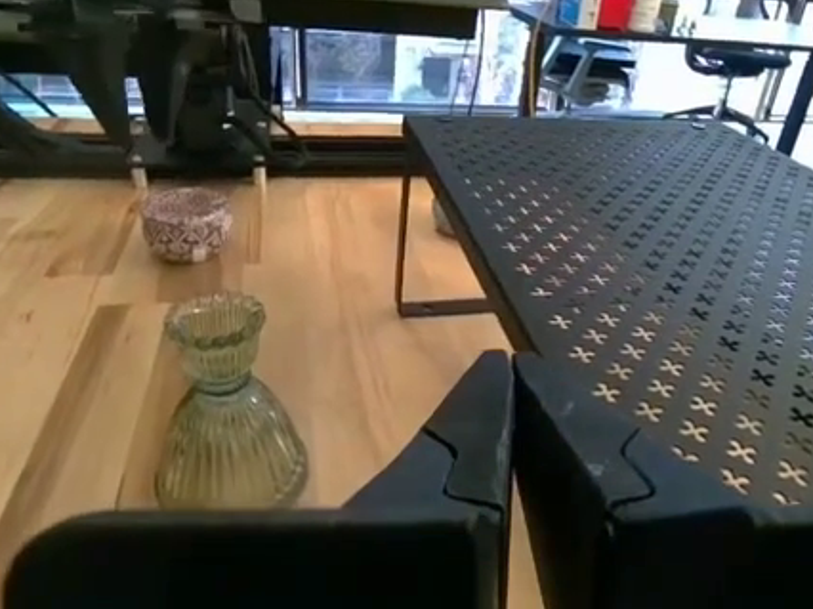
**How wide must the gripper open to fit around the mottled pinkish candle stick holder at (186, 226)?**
0.059 m.

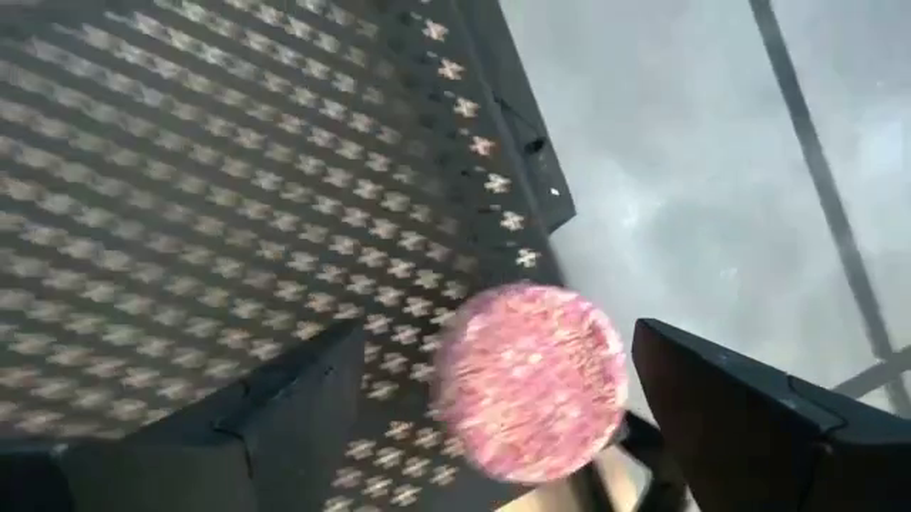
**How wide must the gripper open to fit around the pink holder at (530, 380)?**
0.063 m.

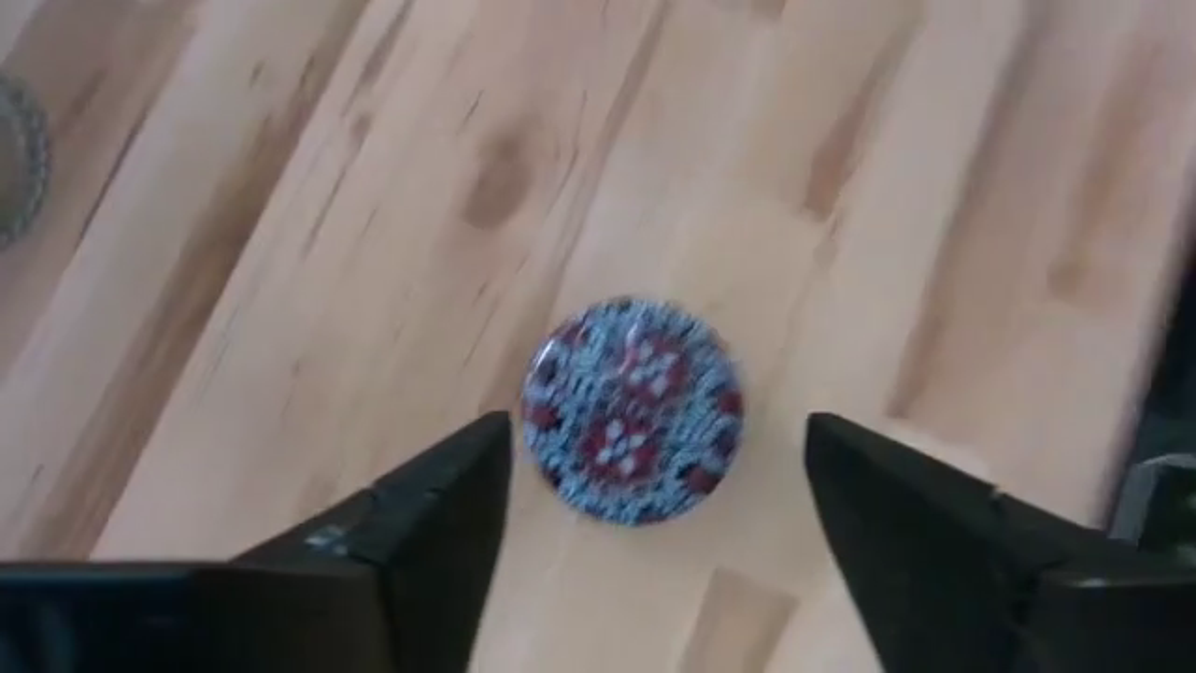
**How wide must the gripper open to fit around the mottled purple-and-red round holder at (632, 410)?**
0.061 m.

